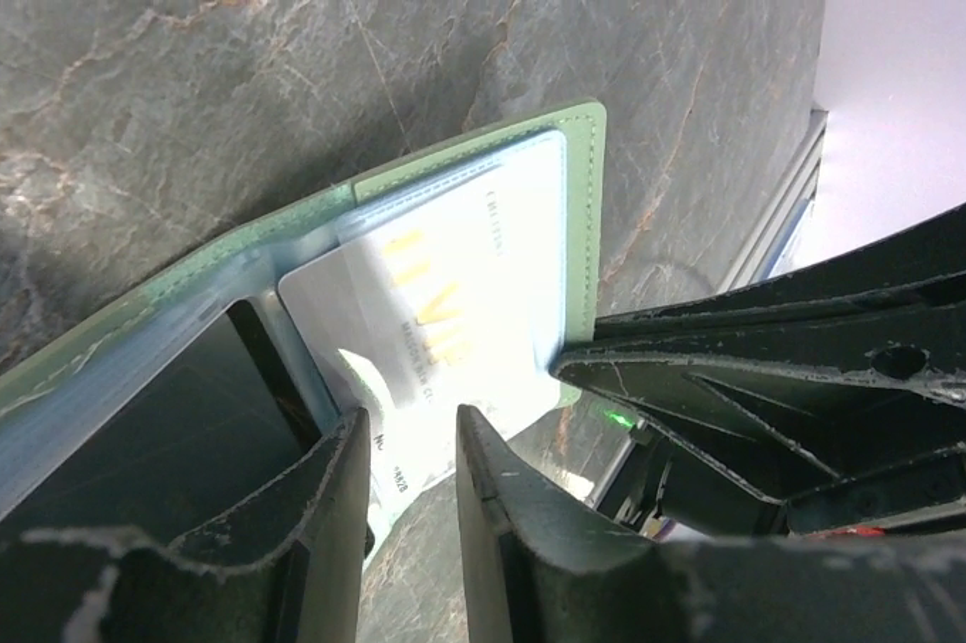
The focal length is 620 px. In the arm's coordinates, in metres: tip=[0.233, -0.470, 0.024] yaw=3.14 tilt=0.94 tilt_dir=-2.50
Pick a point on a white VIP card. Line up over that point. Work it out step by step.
White VIP card: at (426, 305)
Where the gripper would land: (394, 412)
Offset right in the image ≈ 0.004 m
Offset up in the image ≈ 0.029 m
Image right, in the arm's axes = (cos(yaw), sin(yaw)) = (cos(3.14), sin(3.14)) = (-1.000, 0.002)
Image up, in the arm's axes = (-sin(yaw), cos(yaw)) = (-0.002, -1.000)
Move = offset right × image right + offset up × image up = 0.004 × (-1.000, 0.002) + 0.029 × (-0.002, -1.000) = (-0.004, -0.029) m
New position = tip + move = (0.233, -0.470) + (-0.004, -0.029) = (0.229, -0.499) m
Distance to move = √((-0.004)² + (-0.029)²) = 0.029 m
Lined up before moving (within 0.02 m)? 0.029 ≥ 0.02, so no
